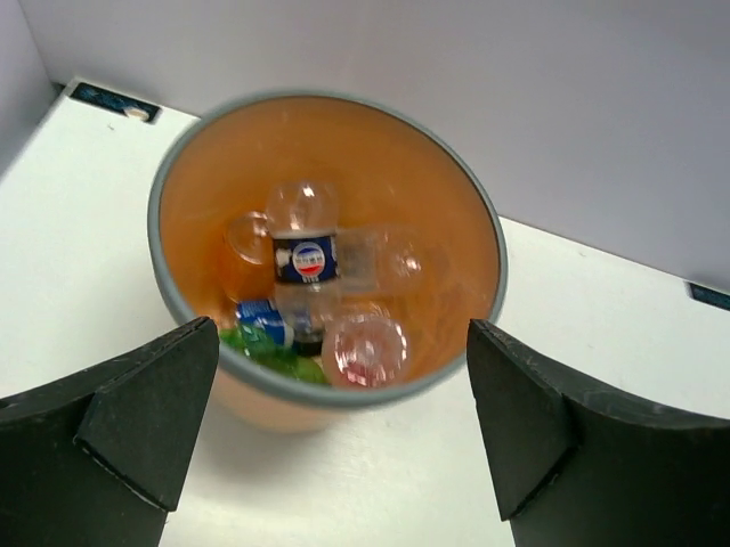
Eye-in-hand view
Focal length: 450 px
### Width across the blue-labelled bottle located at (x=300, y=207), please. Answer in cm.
5.3 cm

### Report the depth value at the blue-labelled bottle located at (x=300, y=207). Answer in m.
0.376 m

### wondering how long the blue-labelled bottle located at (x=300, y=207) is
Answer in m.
0.146 m

